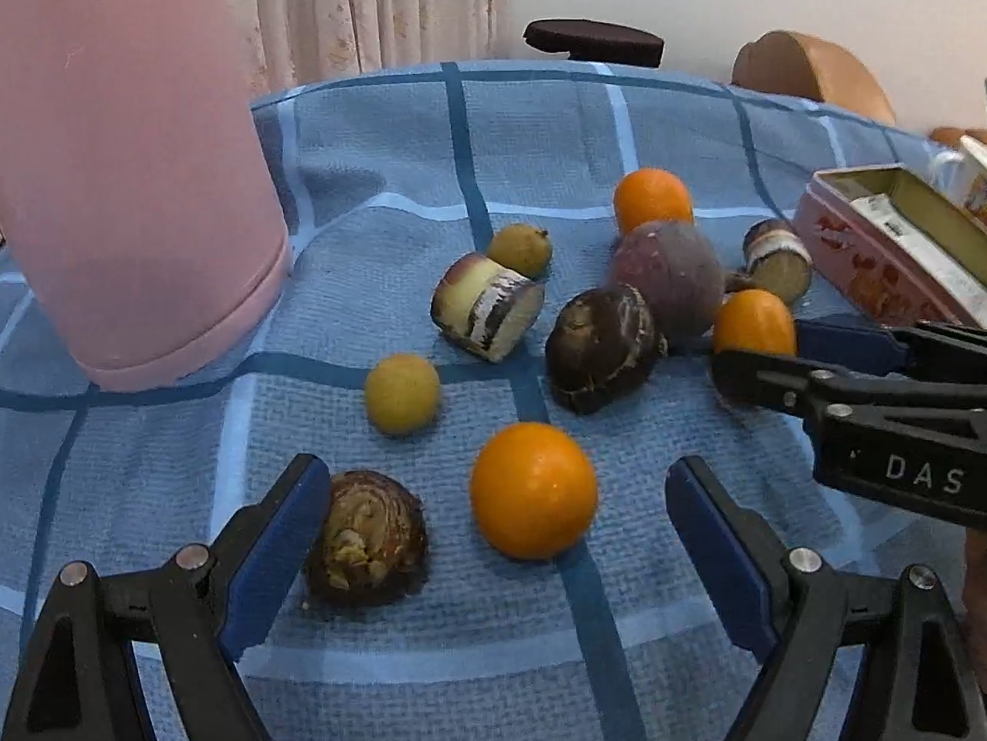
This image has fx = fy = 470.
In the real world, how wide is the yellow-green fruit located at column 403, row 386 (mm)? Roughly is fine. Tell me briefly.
I'd estimate 25 mm.
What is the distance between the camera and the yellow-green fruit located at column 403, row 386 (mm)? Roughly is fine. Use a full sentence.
The camera is 146 mm from the yellow-green fruit located at column 403, row 386.
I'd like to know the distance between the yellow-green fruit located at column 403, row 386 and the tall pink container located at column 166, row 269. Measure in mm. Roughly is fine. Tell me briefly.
approx 104 mm
